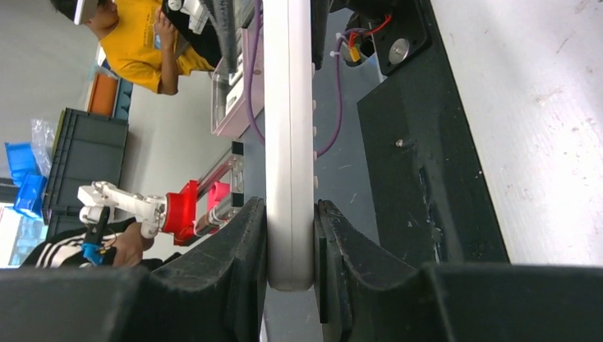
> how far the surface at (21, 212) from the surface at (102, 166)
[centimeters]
Roughly 58.6 centimeters in a straight line.
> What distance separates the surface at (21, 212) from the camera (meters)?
2.262 meters, roughly.
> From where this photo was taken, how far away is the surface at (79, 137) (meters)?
2.266 meters.
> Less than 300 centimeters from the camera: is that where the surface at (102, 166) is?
yep
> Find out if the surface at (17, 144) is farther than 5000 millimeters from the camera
nope
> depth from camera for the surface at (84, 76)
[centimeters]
That's 280.9 centimeters.
